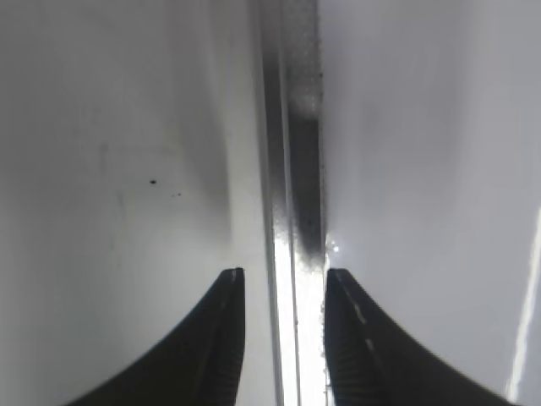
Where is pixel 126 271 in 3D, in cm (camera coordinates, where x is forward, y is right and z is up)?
(14.4, -5.0, -2.8)

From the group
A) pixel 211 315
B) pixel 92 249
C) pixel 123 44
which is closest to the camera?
pixel 211 315

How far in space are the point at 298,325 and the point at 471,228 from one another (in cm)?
6.9

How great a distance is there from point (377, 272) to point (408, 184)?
34 millimetres

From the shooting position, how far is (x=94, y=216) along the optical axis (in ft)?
0.450

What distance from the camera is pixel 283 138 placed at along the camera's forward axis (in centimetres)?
13.0

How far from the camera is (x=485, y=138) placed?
13.3cm

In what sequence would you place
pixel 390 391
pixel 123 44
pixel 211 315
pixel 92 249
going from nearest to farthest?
pixel 390 391 < pixel 211 315 < pixel 123 44 < pixel 92 249

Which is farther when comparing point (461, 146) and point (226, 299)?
point (461, 146)

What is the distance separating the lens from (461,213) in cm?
14.1

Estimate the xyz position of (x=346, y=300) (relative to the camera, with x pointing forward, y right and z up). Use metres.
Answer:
(0.098, 0.018, -0.026)

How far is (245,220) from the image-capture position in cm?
14.0

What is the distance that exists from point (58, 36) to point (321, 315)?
4.83 inches

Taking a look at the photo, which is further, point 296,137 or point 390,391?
point 296,137

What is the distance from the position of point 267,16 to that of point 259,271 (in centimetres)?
8.3

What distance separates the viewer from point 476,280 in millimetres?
150

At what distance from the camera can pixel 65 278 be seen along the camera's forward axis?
14.4 centimetres

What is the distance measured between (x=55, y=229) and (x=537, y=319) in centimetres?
17.5

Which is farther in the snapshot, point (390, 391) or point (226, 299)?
point (226, 299)

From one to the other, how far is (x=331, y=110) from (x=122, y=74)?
0.063m

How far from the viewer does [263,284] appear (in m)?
0.148

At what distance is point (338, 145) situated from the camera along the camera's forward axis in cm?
13.1

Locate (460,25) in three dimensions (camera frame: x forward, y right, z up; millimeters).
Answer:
(122, 55, 48)
